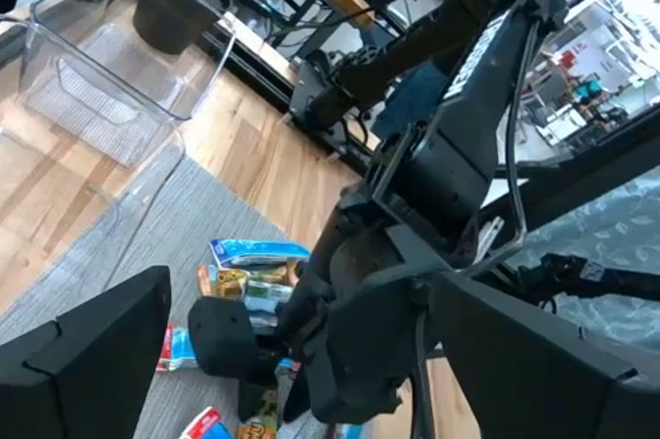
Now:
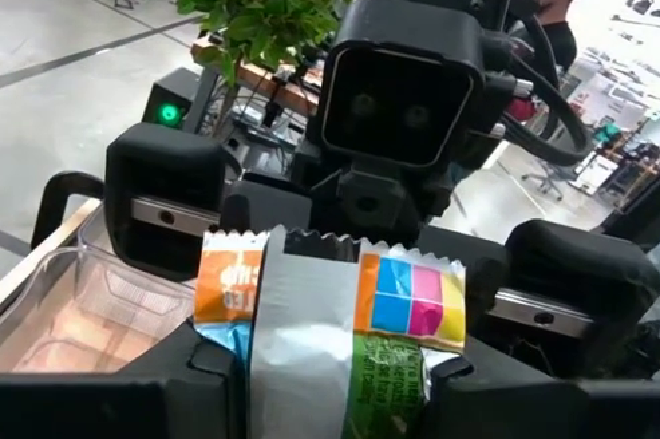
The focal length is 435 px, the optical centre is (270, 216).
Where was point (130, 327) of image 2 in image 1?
[80, 138]
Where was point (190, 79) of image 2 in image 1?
out of view
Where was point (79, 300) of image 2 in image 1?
[25, 95]
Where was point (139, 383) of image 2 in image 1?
on the gripper
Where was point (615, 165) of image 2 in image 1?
[583, 122]
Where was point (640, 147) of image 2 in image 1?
[612, 111]
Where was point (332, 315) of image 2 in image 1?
moved
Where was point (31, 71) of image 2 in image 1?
out of view
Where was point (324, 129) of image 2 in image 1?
moved
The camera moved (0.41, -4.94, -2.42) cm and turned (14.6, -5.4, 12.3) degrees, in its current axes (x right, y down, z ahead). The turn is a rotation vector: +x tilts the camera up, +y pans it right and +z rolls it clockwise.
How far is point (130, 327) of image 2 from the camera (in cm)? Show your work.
In image 1: (80, 138)
Lens distortion: small
Corrected for the turn = (80, 138) rotated by (-14.6, 5.4, -12.3) degrees = (127, 286)
Parallax in y = 286 - 327 = -41 px
Pixels from centre = 286 - 216 = 70 px
Depth = (focal length * move down - pixels from centre * move ahead) / parallax = (435 * (-4.94) - 70 * (-2.42)) / (-41) = (-2148.9 - (-169.4)) / (-41) = -1979.5 / (-41) = 48.3 cm
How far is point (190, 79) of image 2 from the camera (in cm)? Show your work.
In image 1: out of view, so can't triangulate
Depth ≈ 251.1 cm
